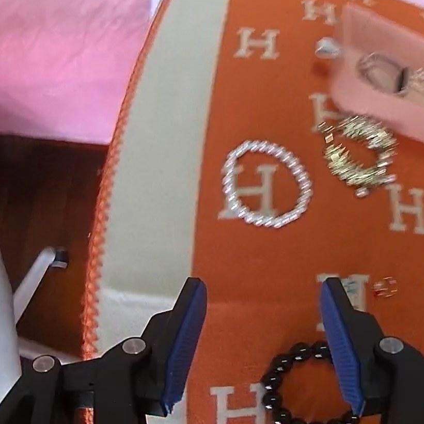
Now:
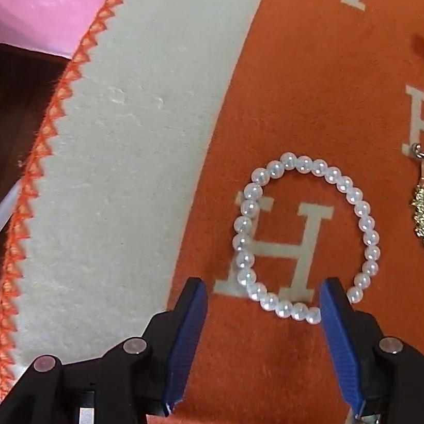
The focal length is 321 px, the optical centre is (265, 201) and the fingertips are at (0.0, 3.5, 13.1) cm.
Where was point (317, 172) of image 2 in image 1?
[261, 149]
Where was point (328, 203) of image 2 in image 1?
[273, 163]
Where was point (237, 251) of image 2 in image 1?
[227, 194]
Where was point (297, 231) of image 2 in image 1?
[259, 180]
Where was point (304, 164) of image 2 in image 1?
[253, 147]
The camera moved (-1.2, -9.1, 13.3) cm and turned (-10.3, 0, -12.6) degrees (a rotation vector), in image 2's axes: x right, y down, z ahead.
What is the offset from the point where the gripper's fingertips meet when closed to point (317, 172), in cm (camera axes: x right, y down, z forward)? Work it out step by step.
In image 1: (261, 149)
Lens distortion: small
Corrected for the turn = (261, 149) rotated by (10.3, 0, 12.6) degrees = (279, 88)
Parallax in y = 88 - 172 = -84 px
Pixels from centre = 88 - 201 = -113 px
Depth = (focal length · move down - pixels from centre · move ahead) / parallax = (321 · (-9.1) - (-113) · 13.3) / (-84) = (-2921.1 - (-1502.9)) / (-84) = -1418.2 / (-84) = 16.9 cm
Right of the camera = (x - centre x) · depth / focal length = (317 - 265) · 16.9 / 321 = 2.7 cm
Down from the camera = (y - centre y) · depth / focal length = (172 - 201) · 16.9 / 321 = -1.5 cm
Offset = (right, down, depth) - fingertips = (2.7, -1.5, 16.9) - (0.0, 3.5, 13.1) = (2.7, -5.0, 3.8) cm
Would closing now pinch that exact spot? no
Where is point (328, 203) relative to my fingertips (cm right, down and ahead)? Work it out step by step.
In image 1: (273, 163)
Lens distortion: small
Corrected for the turn = (273, 163) rotated by (10.3, 0, 12.6) degrees = (288, 106)
Parallax in y = 106 - 203 = -97 px
Pixels from centre = 106 - 201 = -95 px
Depth = (focal length · move down - pixels from centre · move ahead) / parallax = (321 · (-9.1) - (-95) · 13.3) / (-97) = (-2921.1 - (-1263.5)) / (-97) = -1657.6 / (-97) = 17.1 cm
Right of the camera = (x - centre x) · depth / focal length = (328 - 265) · 17.1 / 321 = 3.4 cm
Down from the camera = (y - centre y) · depth / focal length = (203 - 201) · 17.1 / 321 = 0.1 cm
Offset = (right, down, depth) - fingertips = (3.4, 0.1, 17.1) - (0.0, 3.5, 13.1) = (3.4, -3.4, 4.0) cm
Would closing now pinch that exact spot? no
